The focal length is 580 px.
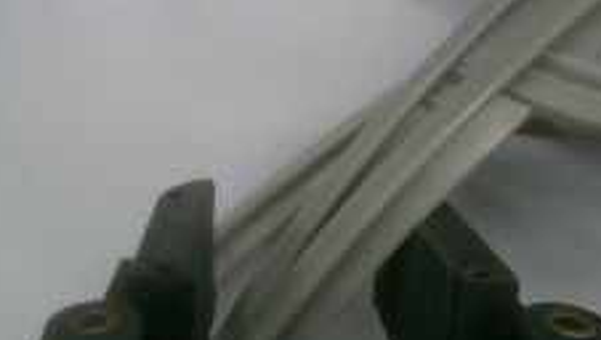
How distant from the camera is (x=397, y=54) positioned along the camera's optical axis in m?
0.142

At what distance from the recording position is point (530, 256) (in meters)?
0.127

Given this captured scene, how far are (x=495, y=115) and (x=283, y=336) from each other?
47 millimetres

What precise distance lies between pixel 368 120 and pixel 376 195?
2.1 cm

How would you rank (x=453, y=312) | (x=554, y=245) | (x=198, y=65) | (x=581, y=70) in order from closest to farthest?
(x=453, y=312)
(x=581, y=70)
(x=554, y=245)
(x=198, y=65)

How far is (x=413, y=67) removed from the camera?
0.140 m

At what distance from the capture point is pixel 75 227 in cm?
14.1

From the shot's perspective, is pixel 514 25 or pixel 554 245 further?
pixel 554 245

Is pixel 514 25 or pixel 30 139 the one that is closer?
pixel 514 25

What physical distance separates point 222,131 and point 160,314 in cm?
7.6

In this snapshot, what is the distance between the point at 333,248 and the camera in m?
0.089

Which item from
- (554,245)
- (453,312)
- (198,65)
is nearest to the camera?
(453,312)

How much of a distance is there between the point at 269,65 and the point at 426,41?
0.124 ft

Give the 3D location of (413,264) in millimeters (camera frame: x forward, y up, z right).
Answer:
(87, -14, 16)

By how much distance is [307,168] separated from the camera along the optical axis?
10.6 cm

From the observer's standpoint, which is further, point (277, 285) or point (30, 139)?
point (30, 139)

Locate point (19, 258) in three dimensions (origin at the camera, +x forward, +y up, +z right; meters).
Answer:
(0.141, -0.023, -0.072)

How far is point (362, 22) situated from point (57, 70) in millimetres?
82

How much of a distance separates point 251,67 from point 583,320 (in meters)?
0.097

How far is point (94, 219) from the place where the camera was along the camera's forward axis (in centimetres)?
14.1

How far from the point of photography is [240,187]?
0.139 m

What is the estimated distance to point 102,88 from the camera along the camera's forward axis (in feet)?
0.490

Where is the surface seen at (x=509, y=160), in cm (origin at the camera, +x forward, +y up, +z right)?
(13.2, 0.2, 4.5)
